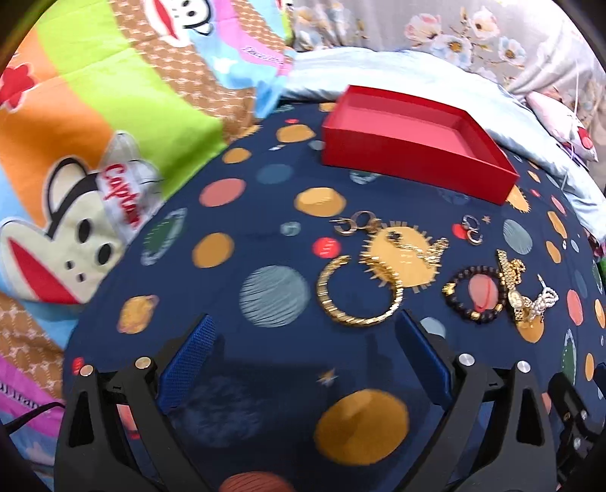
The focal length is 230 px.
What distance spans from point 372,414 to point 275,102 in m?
0.497

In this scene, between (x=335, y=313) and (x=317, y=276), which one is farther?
(x=317, y=276)

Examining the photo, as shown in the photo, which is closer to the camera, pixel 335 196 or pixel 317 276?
pixel 317 276

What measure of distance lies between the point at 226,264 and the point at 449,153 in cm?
24.1

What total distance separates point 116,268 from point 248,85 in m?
0.379

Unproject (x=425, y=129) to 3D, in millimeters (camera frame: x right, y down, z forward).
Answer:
(216, -208, 336)

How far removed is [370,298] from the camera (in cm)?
15.9

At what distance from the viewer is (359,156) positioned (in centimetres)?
23.6

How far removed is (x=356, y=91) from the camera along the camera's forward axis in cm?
36.3

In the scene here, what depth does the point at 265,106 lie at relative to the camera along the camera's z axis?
39.8 centimetres

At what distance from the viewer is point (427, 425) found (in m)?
0.098

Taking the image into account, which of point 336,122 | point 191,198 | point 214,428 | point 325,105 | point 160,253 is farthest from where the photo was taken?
point 325,105

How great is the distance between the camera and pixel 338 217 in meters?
0.209

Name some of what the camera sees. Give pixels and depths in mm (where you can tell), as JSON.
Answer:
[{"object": "dark bead bracelet", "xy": [475, 293]}, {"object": "gold bangle", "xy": [358, 293]}, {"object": "gold chain", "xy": [413, 246]}, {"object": "empty red tray", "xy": [409, 125], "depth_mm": 341}, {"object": "gold watch", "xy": [513, 288]}, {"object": "cartoon-monkey quilt", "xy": [95, 133]}]

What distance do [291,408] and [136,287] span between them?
16.6 centimetres

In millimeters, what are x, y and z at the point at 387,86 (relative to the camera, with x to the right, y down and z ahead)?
(190, -362, 412)

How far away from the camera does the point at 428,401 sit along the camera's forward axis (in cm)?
10.8

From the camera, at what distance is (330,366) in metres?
0.131
